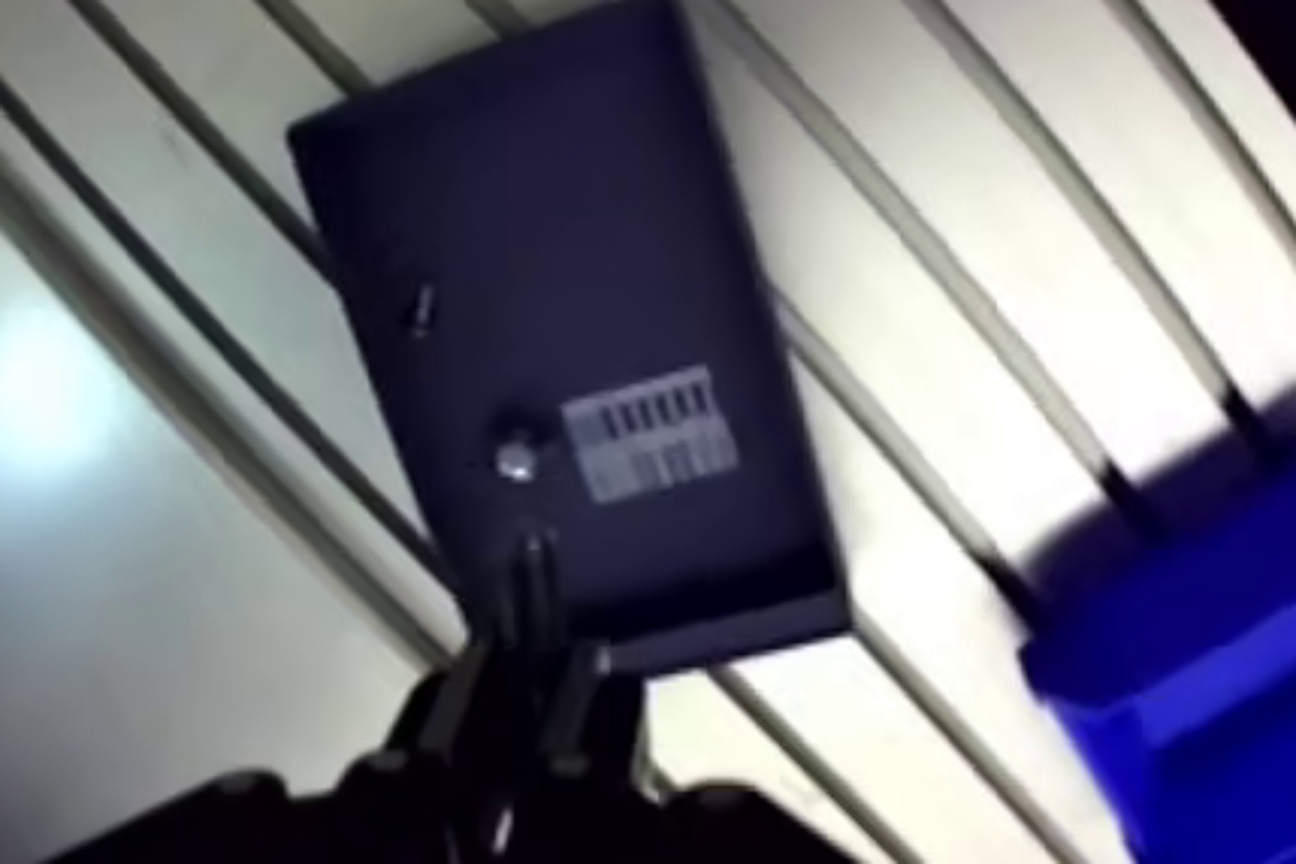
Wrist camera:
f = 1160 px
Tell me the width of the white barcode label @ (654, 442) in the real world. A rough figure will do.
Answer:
3 cm
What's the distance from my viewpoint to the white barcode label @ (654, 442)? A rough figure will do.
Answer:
38 cm
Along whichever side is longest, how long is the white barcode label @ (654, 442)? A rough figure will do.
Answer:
5 cm
